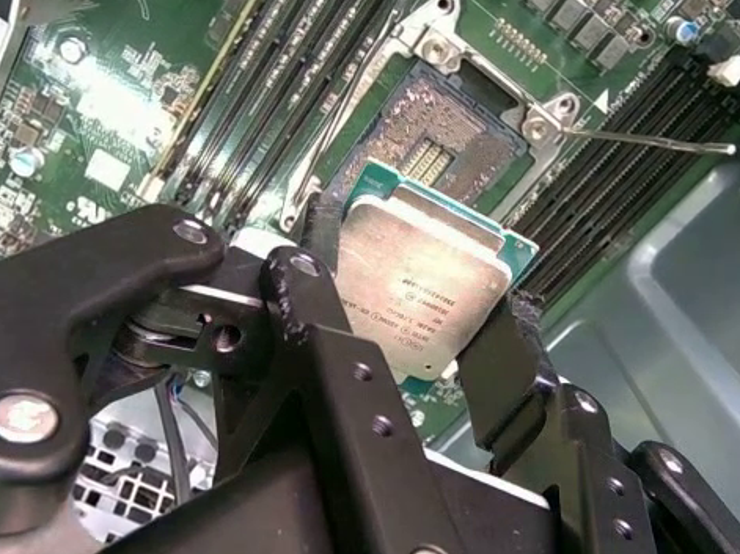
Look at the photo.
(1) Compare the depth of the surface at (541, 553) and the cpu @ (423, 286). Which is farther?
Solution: cpu @ (423, 286)
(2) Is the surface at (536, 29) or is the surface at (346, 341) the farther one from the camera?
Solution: surface at (536, 29)
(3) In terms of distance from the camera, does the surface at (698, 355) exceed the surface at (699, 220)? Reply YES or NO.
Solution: NO
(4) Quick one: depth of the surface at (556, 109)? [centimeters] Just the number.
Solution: 22.4
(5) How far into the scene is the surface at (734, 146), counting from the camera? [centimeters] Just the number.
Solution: 22.9
